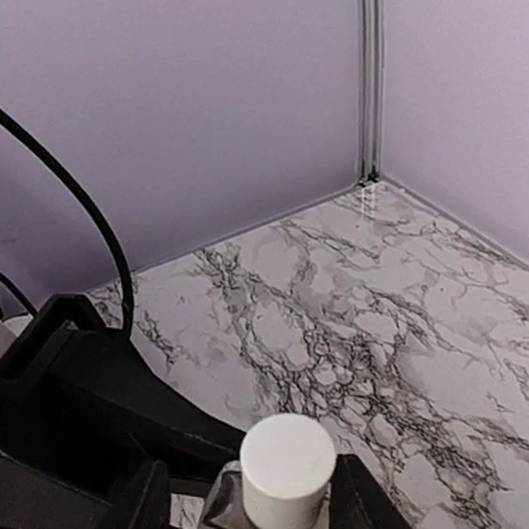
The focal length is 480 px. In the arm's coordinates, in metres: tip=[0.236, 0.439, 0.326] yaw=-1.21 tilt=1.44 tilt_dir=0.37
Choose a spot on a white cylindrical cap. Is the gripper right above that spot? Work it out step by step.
White cylindrical cap: at (288, 454)
Spot straight below the gripper: (252, 493)
Gap right in the picture ≈ 0.009 m
Gap up in the picture ≈ -0.009 m, ignoring height (the point only appears above the landing spot because of the viewpoint)
Picture right, in the arm's axes = (cos(yaw), sin(yaw)) = (cos(-1.21), sin(-1.21)) = (0.353, -0.936)
Picture up, in the arm's axes = (-sin(yaw), cos(yaw)) = (0.936, 0.353)
Move = gap right × picture right + gap up × picture up = 0.009 × (0.353, -0.936) + (-0.009) × (0.936, 0.353) = (-0.005, -0.012) m
New position = tip + move = (0.236, 0.439) + (-0.005, -0.012) = (0.231, 0.427) m
Distance to move = √((-0.005)² + (-0.012)²) = 0.013 m
Lined up (within 0.02 m)? 0.013 < 0.02, so yes
